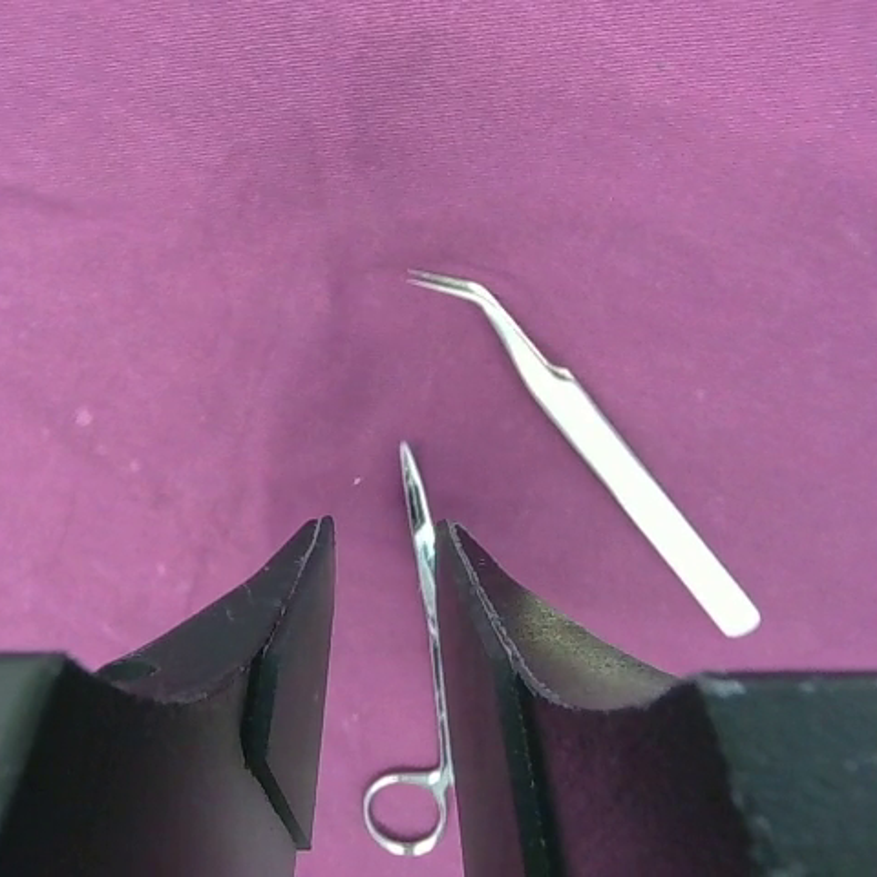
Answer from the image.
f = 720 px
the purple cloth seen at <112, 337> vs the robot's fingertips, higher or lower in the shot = higher
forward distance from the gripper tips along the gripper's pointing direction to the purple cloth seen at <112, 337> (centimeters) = 4
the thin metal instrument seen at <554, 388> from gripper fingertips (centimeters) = 5
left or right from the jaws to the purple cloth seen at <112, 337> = left
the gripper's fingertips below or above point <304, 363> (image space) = below
